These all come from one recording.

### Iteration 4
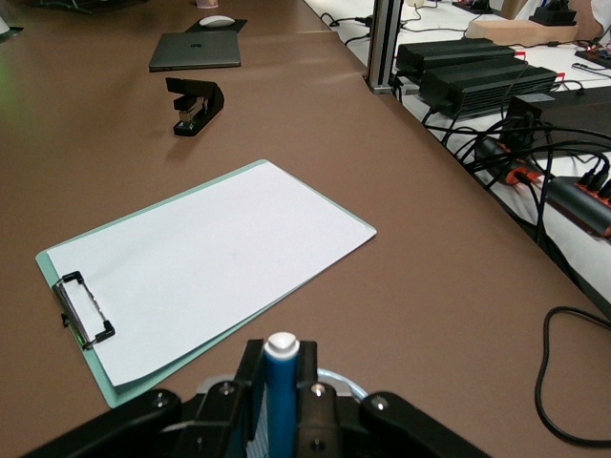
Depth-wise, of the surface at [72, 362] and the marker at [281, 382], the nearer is the marker at [281, 382].
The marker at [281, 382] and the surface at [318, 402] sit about 4 centimetres from each other.

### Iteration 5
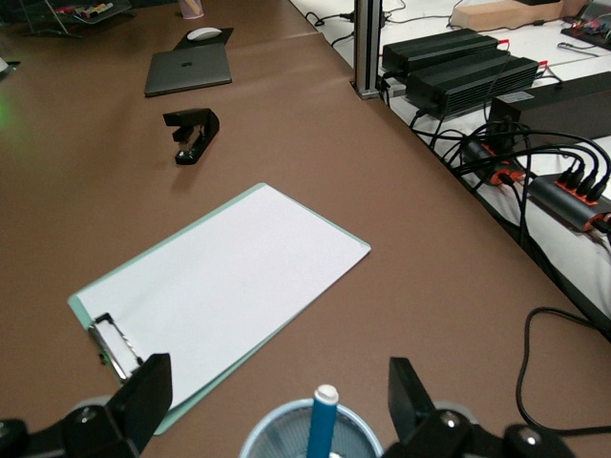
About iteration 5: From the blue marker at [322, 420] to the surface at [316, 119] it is 62 centimetres.
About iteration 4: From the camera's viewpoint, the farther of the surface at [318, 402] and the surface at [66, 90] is the surface at [66, 90].

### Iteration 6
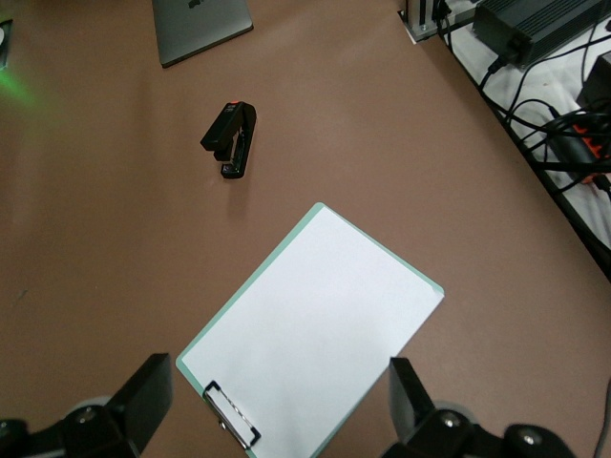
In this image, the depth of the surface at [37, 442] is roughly 10 centimetres.
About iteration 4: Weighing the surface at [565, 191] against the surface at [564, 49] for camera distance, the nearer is the surface at [565, 191].

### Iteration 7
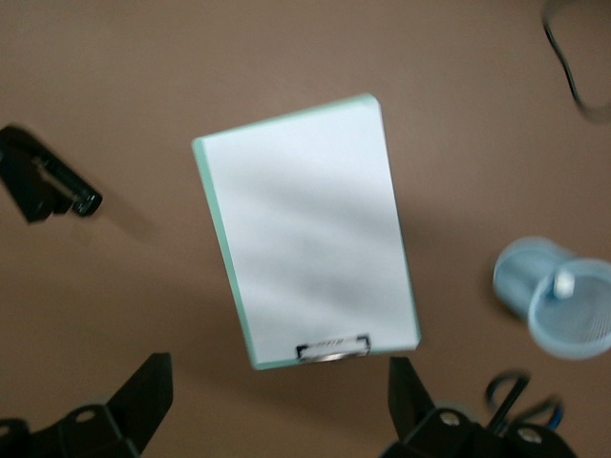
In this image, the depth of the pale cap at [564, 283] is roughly 32 centimetres.
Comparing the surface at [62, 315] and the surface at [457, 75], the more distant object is the surface at [62, 315].

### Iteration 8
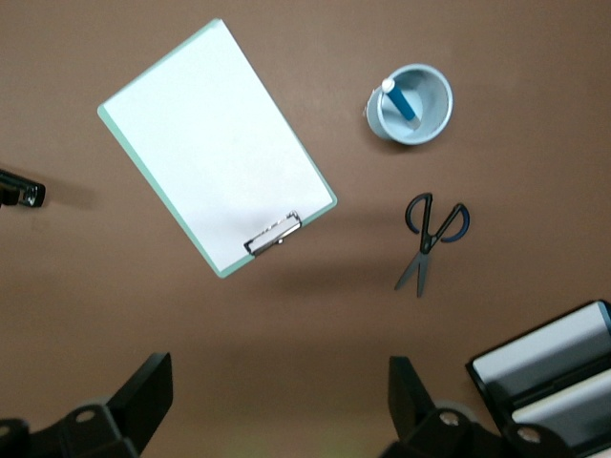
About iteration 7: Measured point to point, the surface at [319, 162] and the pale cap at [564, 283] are 27 centimetres apart.
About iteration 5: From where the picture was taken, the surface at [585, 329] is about 37 centimetres away.
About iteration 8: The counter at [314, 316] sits 60 centimetres from the camera.
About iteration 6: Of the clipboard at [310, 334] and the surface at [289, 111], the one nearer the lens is the clipboard at [310, 334].
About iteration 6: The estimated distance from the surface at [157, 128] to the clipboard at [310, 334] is 50 centimetres.
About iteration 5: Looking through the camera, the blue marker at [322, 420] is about 22 centimetres away.
